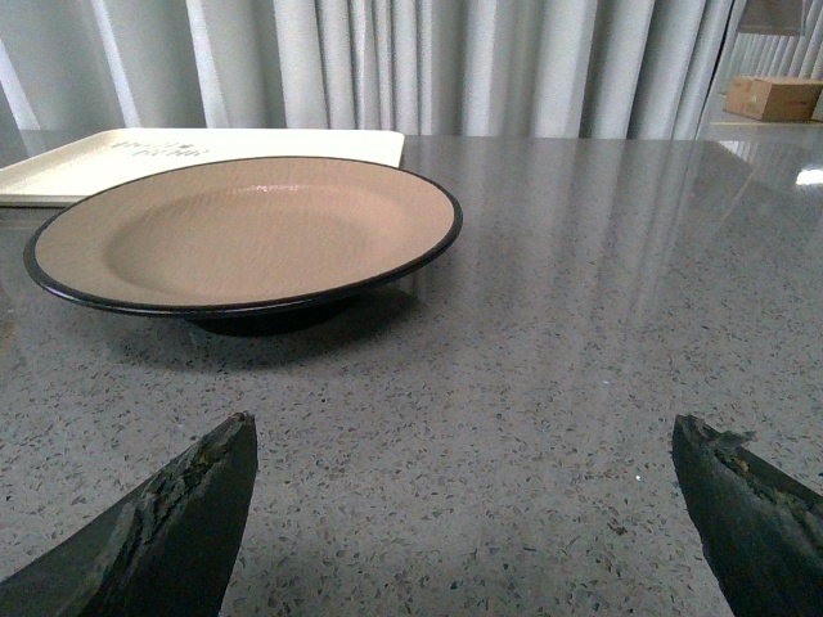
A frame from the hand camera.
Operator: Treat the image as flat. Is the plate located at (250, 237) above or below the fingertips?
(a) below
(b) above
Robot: b
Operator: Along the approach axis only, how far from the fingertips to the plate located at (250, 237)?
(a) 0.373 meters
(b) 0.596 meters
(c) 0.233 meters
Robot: c
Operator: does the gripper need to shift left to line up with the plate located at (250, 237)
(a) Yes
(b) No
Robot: a
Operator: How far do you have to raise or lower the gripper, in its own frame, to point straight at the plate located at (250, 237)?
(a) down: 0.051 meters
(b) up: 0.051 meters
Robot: a
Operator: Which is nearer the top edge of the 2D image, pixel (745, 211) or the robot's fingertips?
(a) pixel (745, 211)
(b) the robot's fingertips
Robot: a
